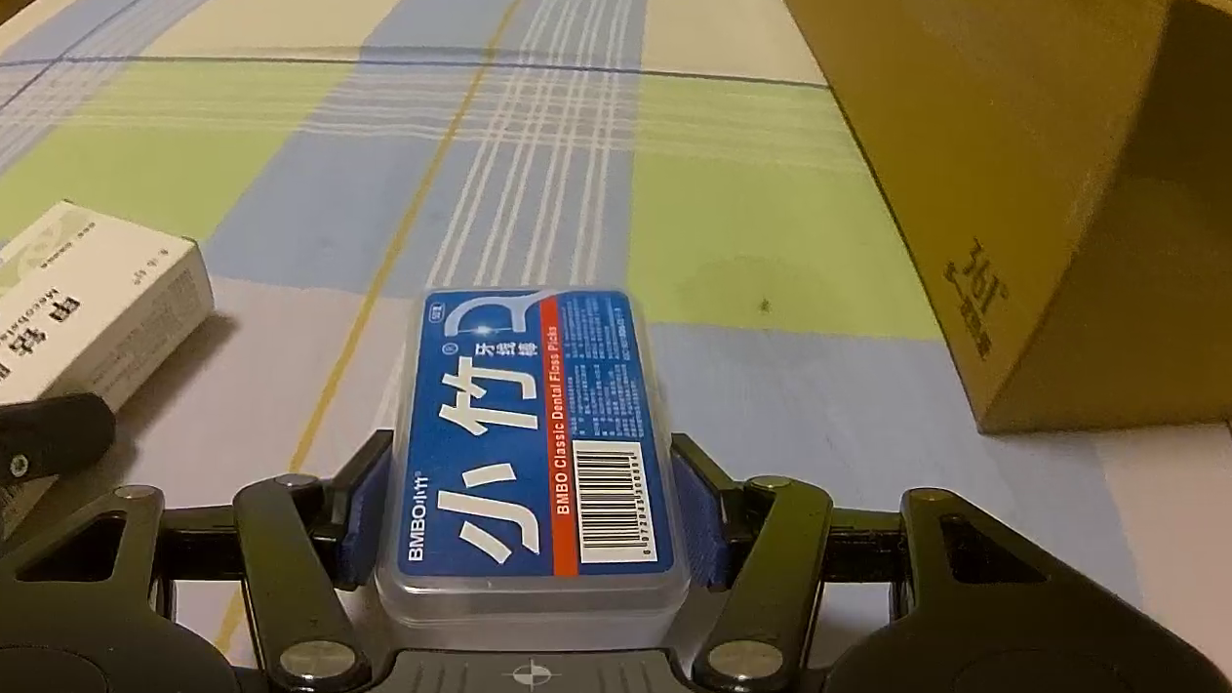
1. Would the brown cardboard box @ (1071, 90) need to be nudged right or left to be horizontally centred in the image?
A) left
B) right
A
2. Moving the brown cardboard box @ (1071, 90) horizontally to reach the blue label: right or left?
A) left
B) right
A
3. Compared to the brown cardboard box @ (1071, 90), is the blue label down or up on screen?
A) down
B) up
A
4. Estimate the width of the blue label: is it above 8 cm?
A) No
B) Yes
A
